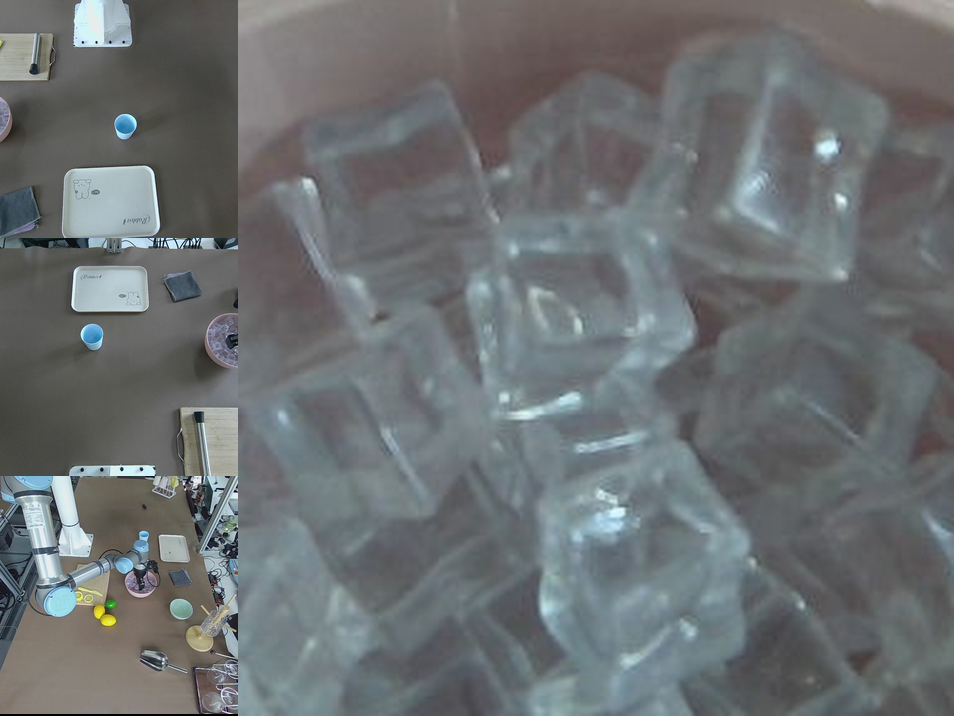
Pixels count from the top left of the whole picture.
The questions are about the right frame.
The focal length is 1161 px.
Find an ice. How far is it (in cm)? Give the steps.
Location: (644, 556)
Opposite edges: (543, 621), (738, 523)
Size in the image = √((738 - 543)² + (621 - 523)²) = 218 px
Physical size ≈ 3.0 cm
Depth = focal length × physical size / size in the image = 1161 × 3.0 / 218 = 16.0 cm
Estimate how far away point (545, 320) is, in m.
0.15
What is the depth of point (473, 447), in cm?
15.4
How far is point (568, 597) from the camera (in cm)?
15.9
